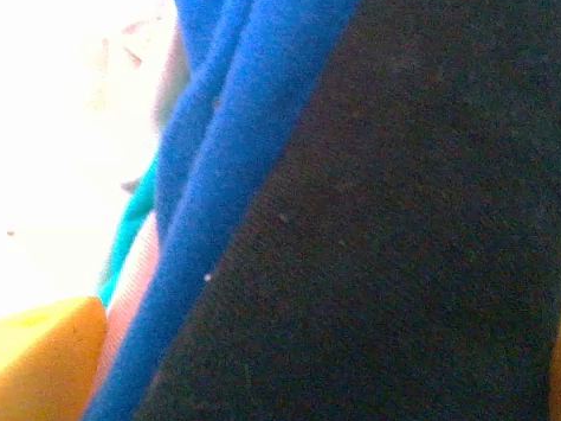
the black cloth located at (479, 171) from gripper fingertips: 5 cm.
